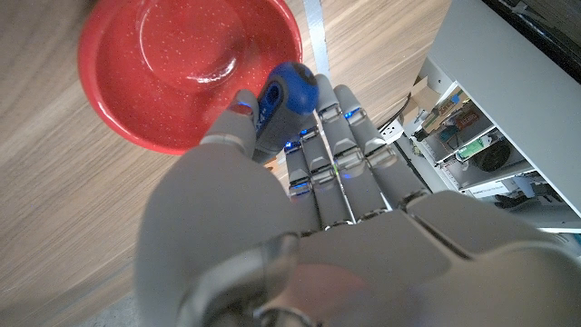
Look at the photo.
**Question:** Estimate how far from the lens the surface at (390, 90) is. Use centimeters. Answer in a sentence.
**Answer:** The distance from the camera to the surface at (390, 90) is 45.5 cm.

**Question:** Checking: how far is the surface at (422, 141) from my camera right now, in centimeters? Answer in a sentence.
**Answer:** The surface at (422, 141) has a depth from the camera of 208.3 cm.

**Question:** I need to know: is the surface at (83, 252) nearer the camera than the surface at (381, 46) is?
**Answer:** nope

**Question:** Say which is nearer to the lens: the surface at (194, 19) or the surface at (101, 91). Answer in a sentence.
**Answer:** Between the surface at (194, 19) and the surface at (101, 91), the one closer to the camera is the surface at (101, 91).

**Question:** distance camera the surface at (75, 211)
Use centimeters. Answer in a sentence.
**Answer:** The z-distance from the camera to the surface at (75, 211) is 28.7 cm.

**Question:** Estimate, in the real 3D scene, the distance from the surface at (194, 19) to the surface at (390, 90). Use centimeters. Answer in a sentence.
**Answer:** As the crow flies, the surface at (194, 19) to the surface at (390, 90) is 42.3 cm.

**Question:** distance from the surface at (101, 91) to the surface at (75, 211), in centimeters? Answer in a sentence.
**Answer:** The estimated distance from the surface at (75, 211) to the surface at (101, 91) is 26.4 cm.

